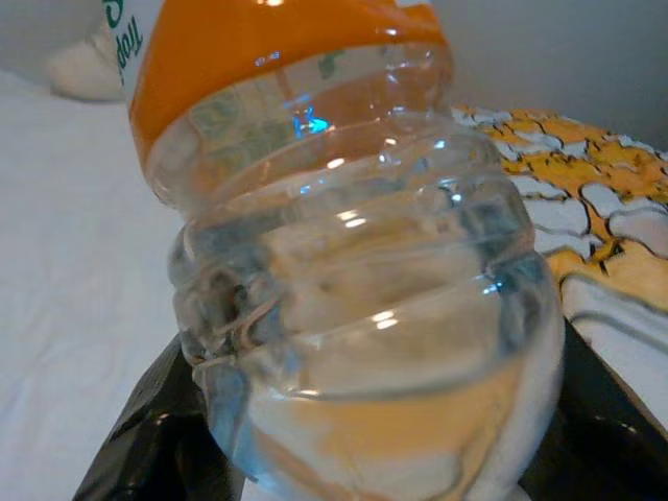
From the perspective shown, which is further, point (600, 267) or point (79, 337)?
point (600, 267)

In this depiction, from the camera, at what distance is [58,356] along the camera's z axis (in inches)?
11.27

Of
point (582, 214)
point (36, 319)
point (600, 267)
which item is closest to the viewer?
point (36, 319)

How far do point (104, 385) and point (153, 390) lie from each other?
9.48 inches

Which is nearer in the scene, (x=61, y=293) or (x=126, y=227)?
(x=61, y=293)

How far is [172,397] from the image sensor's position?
0.218ft

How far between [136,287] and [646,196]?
0.65 meters

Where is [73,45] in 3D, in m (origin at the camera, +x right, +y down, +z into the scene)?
(-0.621, -0.480, 1.013)

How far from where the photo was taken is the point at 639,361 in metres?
0.24

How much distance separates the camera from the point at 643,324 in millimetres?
263

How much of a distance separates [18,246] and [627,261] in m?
0.59

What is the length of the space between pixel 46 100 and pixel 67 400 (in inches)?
32.78

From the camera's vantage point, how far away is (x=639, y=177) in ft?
2.15

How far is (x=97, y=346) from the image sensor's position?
296 millimetres

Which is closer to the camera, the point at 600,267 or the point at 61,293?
the point at 61,293

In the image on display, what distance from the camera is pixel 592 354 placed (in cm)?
7.3

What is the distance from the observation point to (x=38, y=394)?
0.852ft

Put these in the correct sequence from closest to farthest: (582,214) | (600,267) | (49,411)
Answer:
(49,411)
(600,267)
(582,214)

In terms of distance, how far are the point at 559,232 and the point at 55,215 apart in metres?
0.56

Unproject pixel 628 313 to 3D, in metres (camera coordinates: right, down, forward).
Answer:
(0.187, 0.043, 0.269)

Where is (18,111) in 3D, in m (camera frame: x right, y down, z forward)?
(-0.598, -0.256, 0.805)

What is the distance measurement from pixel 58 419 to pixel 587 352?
0.919ft

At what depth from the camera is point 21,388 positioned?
26.2 cm
